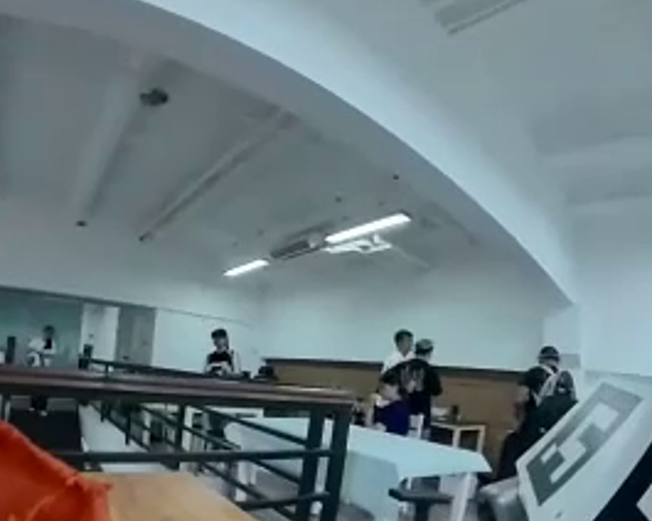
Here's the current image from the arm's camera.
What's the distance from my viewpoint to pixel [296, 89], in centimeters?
Around 156.7 cm.
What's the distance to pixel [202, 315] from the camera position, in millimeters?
6350 mm, roughly.
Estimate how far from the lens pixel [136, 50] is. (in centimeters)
296.0 cm or so.
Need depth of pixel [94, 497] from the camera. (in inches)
Depth: 4.3 in.
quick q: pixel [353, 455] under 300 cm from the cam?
yes
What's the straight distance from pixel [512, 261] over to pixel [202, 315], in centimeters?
I get 491.9 cm.
